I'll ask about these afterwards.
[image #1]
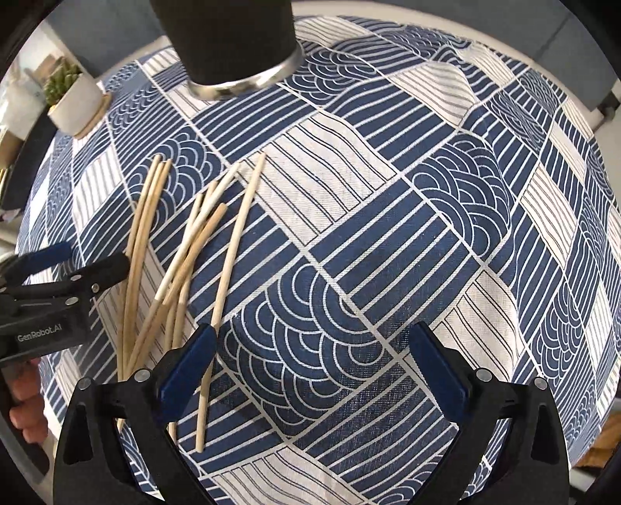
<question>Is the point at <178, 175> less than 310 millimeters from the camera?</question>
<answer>Yes.</answer>
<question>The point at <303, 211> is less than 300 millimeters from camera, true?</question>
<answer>Yes.</answer>
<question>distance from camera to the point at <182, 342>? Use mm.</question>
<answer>121 millimeters.</answer>
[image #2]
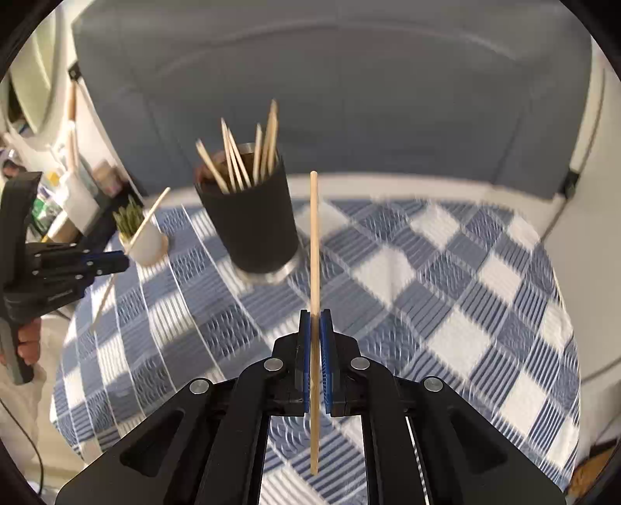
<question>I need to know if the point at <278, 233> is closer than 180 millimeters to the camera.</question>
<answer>No.</answer>
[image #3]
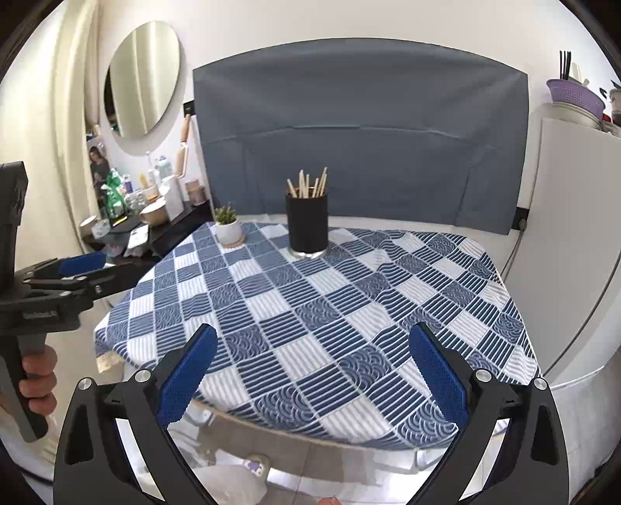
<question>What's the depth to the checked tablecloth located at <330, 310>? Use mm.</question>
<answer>472 millimeters.</answer>
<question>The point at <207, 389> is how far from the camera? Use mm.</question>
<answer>325 millimeters.</answer>
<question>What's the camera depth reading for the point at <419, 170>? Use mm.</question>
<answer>653 millimeters.</answer>
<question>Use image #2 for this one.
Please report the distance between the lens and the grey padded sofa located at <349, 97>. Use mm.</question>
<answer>333 millimeters.</answer>
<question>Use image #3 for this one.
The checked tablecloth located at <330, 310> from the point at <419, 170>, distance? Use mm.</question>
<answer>515 millimeters.</answer>
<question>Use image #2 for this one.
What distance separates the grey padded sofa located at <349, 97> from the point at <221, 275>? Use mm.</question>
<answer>362 millimeters.</answer>
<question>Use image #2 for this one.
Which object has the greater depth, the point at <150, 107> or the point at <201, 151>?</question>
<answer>The point at <150, 107>.</answer>
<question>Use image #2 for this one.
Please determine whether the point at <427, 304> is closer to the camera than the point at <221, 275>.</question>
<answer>Yes.</answer>
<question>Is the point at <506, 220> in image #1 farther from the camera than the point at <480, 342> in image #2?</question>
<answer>No.</answer>
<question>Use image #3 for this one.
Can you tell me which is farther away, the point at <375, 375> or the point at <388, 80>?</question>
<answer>The point at <388, 80>.</answer>
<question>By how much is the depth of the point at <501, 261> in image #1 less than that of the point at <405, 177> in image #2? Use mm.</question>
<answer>331 millimeters.</answer>
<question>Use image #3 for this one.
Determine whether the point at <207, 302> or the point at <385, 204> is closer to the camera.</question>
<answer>The point at <207, 302>.</answer>
